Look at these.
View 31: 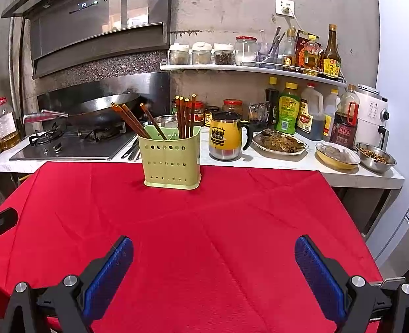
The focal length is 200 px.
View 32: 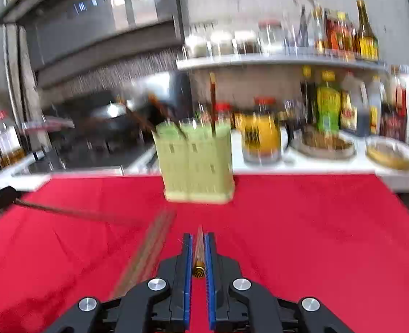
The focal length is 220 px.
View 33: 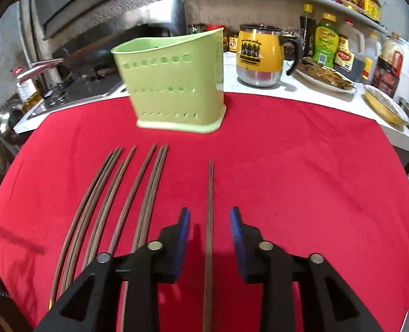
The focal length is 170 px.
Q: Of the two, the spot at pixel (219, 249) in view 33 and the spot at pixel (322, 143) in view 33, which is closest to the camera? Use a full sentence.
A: Out of the spot at pixel (219, 249) in view 33 and the spot at pixel (322, 143) in view 33, closest to the camera is the spot at pixel (219, 249) in view 33.
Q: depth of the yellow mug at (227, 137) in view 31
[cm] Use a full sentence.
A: The range from the camera to the yellow mug at (227, 137) in view 31 is 58.3 centimetres.
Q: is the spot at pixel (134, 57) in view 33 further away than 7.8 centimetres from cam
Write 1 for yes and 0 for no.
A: 1
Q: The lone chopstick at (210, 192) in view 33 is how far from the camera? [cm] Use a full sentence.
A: Seen from the camera, the lone chopstick at (210, 192) in view 33 lies at a depth of 17.8 centimetres.
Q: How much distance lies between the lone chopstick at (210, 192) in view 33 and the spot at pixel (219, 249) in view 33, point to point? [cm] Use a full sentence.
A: The lone chopstick at (210, 192) in view 33 and the spot at pixel (219, 249) in view 33 sit about 5.9 centimetres from each other.
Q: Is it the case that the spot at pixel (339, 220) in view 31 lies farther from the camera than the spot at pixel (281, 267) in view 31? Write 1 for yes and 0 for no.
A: 1
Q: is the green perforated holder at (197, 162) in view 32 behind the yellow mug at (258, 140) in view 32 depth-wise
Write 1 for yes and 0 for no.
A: 0
